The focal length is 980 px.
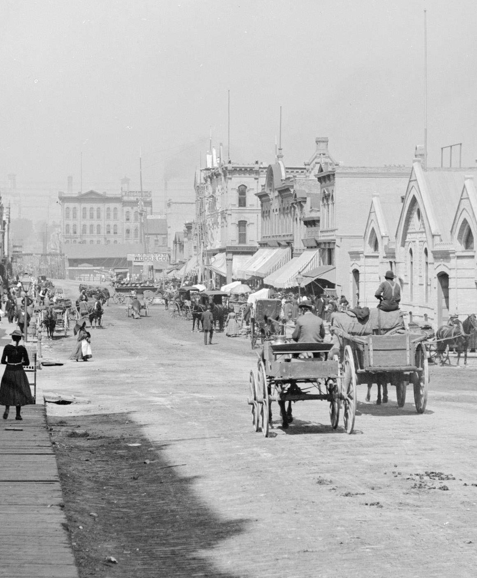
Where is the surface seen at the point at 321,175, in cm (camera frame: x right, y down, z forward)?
(519, -710, 6118)

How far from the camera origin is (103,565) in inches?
364

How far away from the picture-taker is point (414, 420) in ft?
56.6

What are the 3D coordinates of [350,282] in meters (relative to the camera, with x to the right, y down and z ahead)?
(6.63, -0.41, 58.48)

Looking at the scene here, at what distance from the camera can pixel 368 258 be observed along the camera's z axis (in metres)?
54.2

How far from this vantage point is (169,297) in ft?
251

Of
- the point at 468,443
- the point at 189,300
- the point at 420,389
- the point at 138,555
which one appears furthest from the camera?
the point at 189,300

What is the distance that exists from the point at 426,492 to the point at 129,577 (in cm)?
414

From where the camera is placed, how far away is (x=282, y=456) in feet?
46.3

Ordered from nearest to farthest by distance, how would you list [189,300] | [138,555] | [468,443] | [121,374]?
1. [138,555]
2. [468,443]
3. [121,374]
4. [189,300]

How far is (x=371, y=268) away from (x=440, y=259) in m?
11.2

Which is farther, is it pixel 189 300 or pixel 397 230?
pixel 189 300

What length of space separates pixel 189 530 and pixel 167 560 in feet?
3.30

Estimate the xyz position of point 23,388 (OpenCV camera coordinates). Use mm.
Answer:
(-3545, 1643, 16225)

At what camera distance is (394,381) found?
17.8 metres

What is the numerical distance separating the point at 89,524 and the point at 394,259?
40742 millimetres

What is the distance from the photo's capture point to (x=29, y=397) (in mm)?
16435

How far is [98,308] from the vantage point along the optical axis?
4995 centimetres

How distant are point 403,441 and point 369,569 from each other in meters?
6.51

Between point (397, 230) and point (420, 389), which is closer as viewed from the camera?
point (420, 389)

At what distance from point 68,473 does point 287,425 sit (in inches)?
172

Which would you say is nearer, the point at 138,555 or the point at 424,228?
the point at 138,555

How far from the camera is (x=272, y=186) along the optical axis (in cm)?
7655
